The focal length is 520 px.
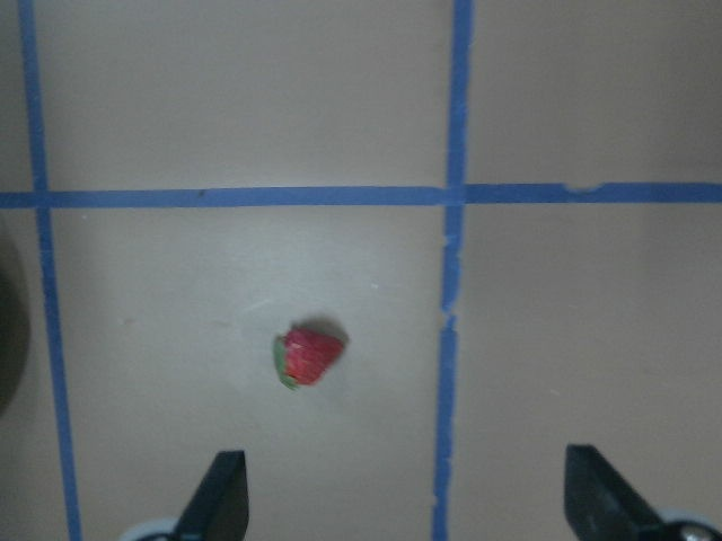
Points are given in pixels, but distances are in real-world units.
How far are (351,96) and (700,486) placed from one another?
10.80 inches

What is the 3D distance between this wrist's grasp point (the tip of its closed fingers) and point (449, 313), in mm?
129

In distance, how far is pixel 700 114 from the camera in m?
0.24

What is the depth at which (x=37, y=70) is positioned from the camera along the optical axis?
0.29 metres

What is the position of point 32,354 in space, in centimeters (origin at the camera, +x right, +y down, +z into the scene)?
(-20.5, 5.1, 32.4)

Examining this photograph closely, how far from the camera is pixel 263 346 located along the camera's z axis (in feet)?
0.98

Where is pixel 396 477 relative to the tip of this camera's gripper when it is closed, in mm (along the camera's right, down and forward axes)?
(7, 60, 140)

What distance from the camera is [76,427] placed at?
32.9cm

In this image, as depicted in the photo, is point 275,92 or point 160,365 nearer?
point 275,92

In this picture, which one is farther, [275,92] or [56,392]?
[56,392]

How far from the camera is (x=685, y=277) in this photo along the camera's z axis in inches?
10.14

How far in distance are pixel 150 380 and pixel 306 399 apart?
96mm

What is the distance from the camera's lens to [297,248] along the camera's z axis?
28.6 cm

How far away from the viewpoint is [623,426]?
276 mm

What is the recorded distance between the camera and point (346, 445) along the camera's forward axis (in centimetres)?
30.2

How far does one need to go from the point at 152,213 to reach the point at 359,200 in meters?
0.12

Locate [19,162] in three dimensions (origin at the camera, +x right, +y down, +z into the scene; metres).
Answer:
(-0.200, -0.064, 0.304)

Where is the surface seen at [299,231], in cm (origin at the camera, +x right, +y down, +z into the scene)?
(-3.4, -2.2, 28.4)

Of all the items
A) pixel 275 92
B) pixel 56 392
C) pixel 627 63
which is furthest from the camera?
pixel 56 392

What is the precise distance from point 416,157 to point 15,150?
0.23m

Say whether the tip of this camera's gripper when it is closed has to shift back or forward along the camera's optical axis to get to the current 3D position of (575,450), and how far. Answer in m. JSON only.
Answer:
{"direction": "back", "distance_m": 0.021}

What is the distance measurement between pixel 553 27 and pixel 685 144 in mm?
84

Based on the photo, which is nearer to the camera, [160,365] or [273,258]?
[273,258]

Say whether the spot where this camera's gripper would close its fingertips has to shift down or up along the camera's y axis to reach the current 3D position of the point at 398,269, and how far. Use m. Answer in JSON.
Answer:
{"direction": "up", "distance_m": 0.059}

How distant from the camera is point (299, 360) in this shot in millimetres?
278

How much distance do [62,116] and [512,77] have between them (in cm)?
24.6

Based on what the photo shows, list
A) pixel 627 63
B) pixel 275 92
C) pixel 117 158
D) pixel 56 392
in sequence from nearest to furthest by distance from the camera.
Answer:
pixel 627 63 → pixel 275 92 → pixel 117 158 → pixel 56 392
